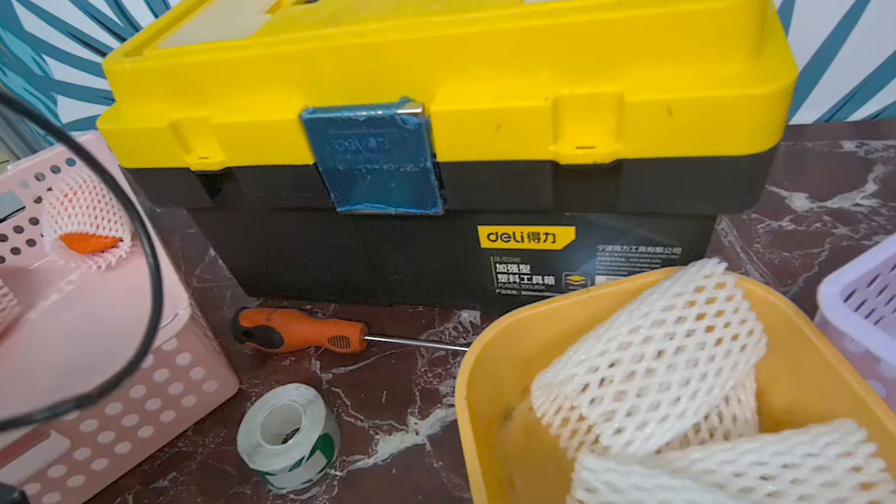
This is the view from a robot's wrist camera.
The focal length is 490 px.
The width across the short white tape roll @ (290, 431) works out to 2.3 inches.
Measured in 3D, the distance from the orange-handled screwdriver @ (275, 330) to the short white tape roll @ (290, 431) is 2.9 inches.
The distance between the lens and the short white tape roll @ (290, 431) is 11.7 inches.
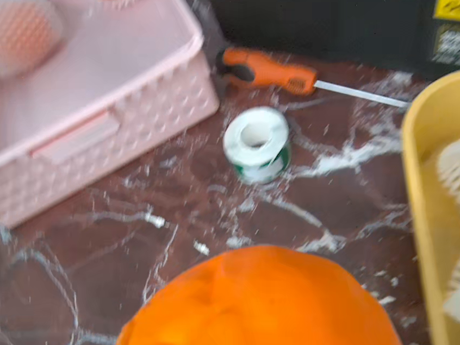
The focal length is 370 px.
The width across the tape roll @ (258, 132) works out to 2.1 inches.
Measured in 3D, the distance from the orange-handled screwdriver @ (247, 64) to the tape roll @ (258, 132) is 2.8 inches.
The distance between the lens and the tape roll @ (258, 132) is 12.2 inches.
